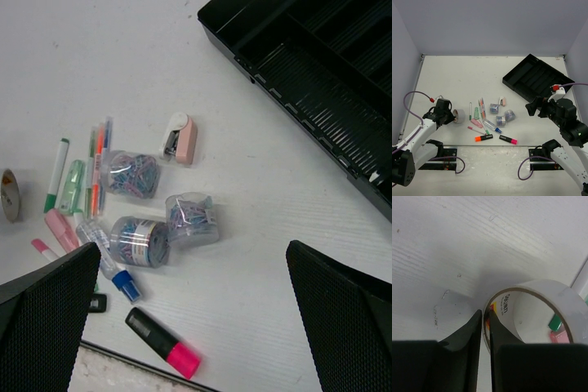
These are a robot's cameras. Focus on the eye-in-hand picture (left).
**Does reaching the ribbed black tray seen at (320,90) mean moving the hand left or right?**
Right

**How far in front of the tool tip does the ribbed black tray seen at (320,90) sit along the approach axis, ignoring sideways offset?**
0.262 meters

